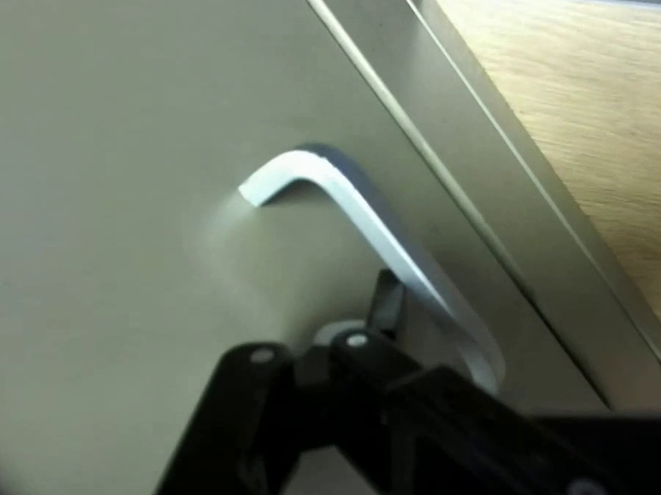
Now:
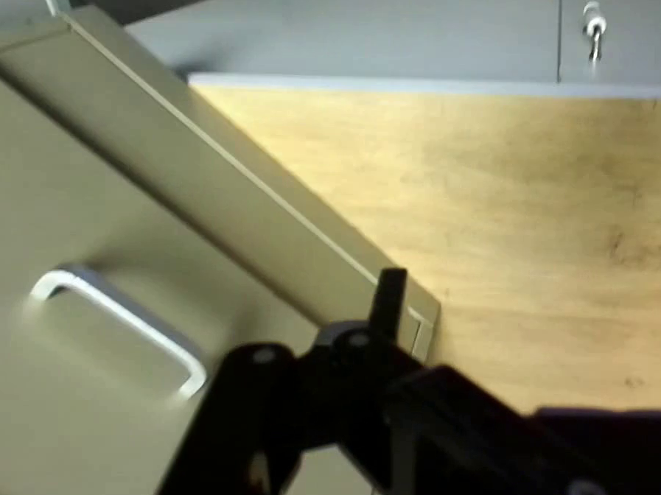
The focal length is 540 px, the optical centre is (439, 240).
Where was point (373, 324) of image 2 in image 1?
on the gripper
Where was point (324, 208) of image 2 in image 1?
[556, 182]
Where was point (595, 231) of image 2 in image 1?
out of view
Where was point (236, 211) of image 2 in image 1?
[477, 150]
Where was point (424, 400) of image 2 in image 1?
on the gripper
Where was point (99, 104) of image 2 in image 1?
out of view
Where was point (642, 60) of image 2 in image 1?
out of view
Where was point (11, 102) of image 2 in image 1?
out of view
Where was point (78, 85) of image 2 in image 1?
out of view
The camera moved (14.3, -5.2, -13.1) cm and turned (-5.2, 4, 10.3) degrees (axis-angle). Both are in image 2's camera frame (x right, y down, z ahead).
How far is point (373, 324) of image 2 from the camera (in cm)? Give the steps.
In image 1: it moves with the camera, so can't triangulate
Depth ≈ 12.6 cm
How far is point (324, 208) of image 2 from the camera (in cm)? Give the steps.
In image 1: (556, 182)
Lens distortion: small
With the camera's turn undone = (556, 182) rotated by (5.2, -4, -10.3) degrees = (502, 116)
Shift in x = 502 - 324 = 178 px
Pixels from centre = 502 - 439 = 63 px
Depth = (focal length × move right - pixels from centre × move ahead) / shift = (540 × 14.3 - 63 × (-13.1)) / 178 = (7722 - (-825.3)) / 178 = 8547.3 / 178 = 48.0 cm
